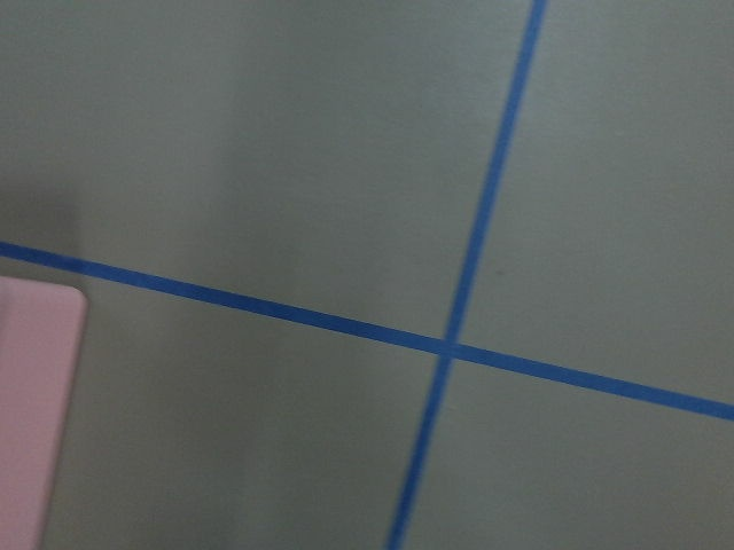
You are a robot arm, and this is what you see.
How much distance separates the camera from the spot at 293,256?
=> Looks like 36.3 centimeters.
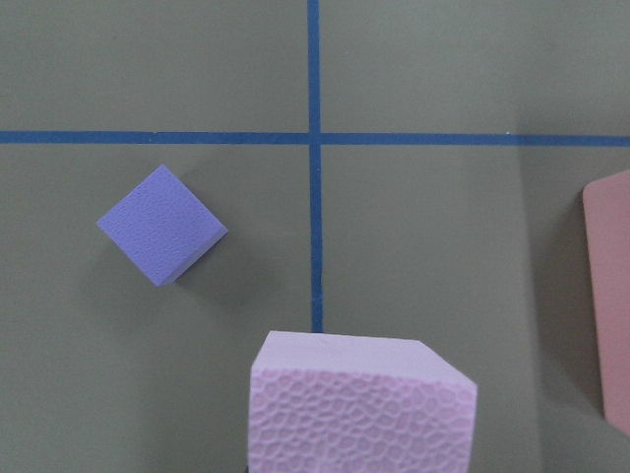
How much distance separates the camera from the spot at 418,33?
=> Looks like 43.0 centimeters.
